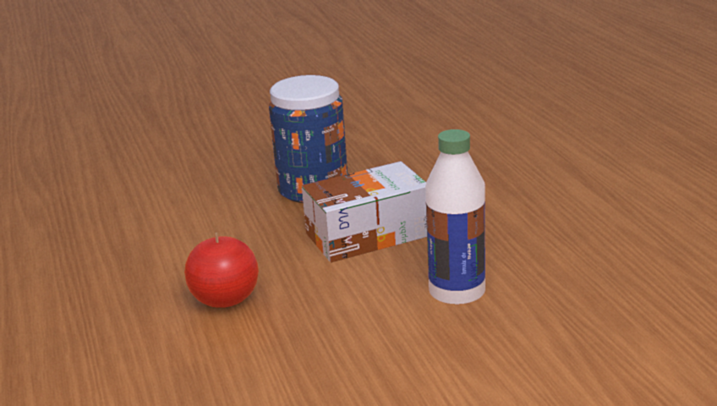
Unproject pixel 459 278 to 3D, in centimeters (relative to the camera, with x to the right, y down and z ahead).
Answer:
(9.9, 7.4, 98.9)

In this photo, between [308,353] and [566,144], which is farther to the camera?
[566,144]

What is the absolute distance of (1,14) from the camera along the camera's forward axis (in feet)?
6.827

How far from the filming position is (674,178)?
1.222 m

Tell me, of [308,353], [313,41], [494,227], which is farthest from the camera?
[313,41]

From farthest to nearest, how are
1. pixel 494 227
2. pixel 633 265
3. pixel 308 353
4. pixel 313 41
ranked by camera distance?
pixel 313 41
pixel 494 227
pixel 633 265
pixel 308 353

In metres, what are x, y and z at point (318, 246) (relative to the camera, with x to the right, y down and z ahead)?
(-0.045, 0.048, 1.118)

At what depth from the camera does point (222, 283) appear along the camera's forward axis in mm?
985

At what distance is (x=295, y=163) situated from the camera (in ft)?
3.915

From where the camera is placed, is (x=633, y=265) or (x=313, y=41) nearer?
(x=633, y=265)

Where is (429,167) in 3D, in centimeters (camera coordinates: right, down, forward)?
(9.2, -4.6, 129.3)

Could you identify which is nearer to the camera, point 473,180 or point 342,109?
point 473,180

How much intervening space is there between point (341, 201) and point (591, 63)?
686 millimetres

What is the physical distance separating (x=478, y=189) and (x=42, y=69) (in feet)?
3.445

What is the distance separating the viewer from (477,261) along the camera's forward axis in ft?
3.244

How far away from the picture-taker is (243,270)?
99.3 cm

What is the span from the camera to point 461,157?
949 millimetres

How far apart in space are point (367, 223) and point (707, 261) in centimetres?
35.7

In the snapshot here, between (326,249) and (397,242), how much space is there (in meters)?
0.082

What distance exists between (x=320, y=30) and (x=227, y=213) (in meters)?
0.725

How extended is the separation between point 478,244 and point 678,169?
39.0 cm

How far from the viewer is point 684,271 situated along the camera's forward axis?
1030 millimetres

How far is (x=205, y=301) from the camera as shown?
100.0 centimetres
